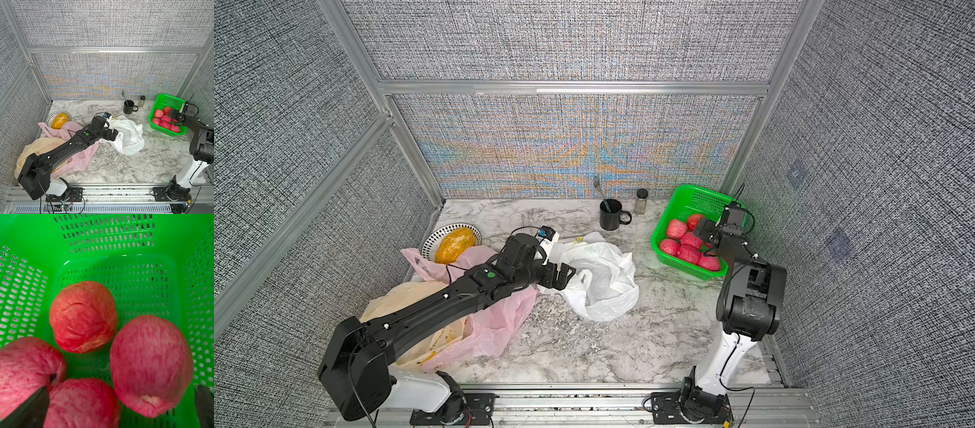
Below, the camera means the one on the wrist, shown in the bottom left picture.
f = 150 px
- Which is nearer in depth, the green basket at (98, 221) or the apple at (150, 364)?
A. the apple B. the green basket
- A.
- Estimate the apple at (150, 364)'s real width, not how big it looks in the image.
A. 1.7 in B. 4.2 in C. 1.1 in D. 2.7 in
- D.
